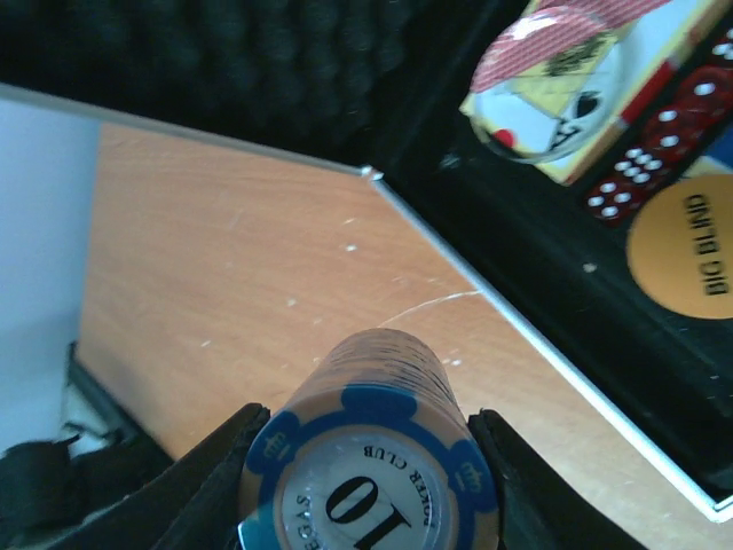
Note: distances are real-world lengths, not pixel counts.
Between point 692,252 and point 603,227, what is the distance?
37 millimetres

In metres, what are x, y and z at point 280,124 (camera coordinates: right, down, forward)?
(-0.039, -0.067, 0.203)

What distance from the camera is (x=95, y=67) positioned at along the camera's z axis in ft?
0.465

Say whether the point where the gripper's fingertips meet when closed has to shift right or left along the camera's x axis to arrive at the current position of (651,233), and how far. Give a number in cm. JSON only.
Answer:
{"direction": "right", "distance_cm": 10.1}

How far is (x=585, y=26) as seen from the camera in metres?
0.174

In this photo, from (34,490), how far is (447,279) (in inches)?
16.75

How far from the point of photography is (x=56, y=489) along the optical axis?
0.416 meters

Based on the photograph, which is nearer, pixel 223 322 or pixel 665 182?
pixel 665 182

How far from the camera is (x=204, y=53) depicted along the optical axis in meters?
0.162

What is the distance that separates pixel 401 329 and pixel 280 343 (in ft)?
0.392

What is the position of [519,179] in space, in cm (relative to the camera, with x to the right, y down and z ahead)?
(7.2, -4.4, 21.0)

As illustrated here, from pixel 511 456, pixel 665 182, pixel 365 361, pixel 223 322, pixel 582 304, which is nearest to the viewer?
pixel 511 456

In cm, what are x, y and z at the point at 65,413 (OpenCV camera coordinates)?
(-48.1, 22.5, 71.0)

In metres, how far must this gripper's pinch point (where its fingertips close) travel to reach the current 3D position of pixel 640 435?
0.130

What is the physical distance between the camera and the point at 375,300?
0.946 feet

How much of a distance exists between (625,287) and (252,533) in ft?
0.575

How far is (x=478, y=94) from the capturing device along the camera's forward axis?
0.205m

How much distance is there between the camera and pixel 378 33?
0.674ft

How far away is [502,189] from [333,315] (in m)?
0.146

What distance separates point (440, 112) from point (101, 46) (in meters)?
0.144

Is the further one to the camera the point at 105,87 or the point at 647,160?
the point at 647,160

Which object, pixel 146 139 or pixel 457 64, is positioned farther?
pixel 146 139

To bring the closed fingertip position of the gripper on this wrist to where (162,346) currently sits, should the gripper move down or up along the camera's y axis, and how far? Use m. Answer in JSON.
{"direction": "down", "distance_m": 0.048}

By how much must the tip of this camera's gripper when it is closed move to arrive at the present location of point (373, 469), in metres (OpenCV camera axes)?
(0.000, -0.001, -0.024)

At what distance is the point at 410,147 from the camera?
22.8cm

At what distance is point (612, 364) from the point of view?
0.599 feet

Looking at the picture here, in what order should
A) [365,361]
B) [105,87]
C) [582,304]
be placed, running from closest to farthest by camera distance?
[365,361] < [105,87] < [582,304]
